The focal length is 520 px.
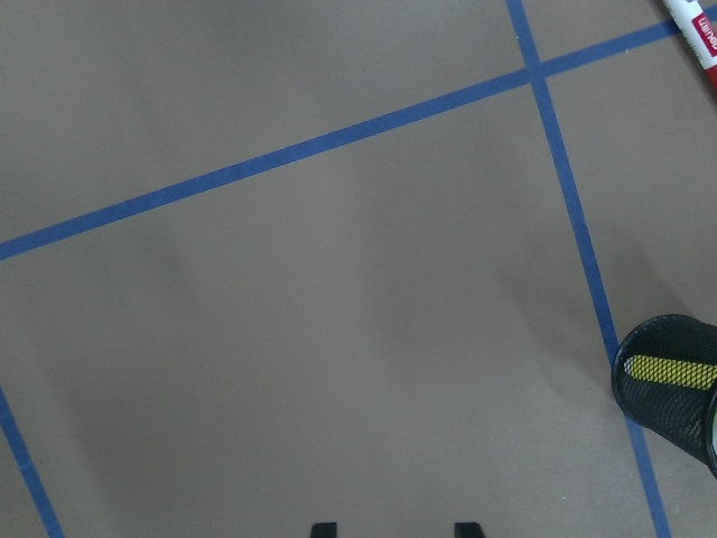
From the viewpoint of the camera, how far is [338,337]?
13.73 inches

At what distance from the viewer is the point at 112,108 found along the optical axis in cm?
32.8

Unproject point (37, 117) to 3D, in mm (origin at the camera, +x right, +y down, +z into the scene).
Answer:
(-202, -97, 326)

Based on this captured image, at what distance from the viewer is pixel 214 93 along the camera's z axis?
0.33 meters

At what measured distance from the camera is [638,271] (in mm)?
356

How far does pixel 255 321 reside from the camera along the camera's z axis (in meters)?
0.34

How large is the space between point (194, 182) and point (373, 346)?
159mm

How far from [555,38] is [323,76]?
0.15 m

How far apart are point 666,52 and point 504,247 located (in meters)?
0.17

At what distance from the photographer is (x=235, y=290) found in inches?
13.48

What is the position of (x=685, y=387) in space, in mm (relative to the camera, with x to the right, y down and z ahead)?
(188, 67, 299)

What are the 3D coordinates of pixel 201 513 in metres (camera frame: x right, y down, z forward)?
(-0.108, 0.166, 0.355)

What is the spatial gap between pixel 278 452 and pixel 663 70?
1.193ft

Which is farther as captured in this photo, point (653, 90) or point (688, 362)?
point (653, 90)

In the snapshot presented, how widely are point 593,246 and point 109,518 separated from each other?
1.236 ft

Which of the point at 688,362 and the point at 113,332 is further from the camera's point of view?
the point at 113,332

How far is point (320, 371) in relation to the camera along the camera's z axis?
1.149 ft

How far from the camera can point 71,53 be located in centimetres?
32.3

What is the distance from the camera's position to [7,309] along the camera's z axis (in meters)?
0.34

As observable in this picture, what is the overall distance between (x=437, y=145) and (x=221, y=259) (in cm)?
16.0
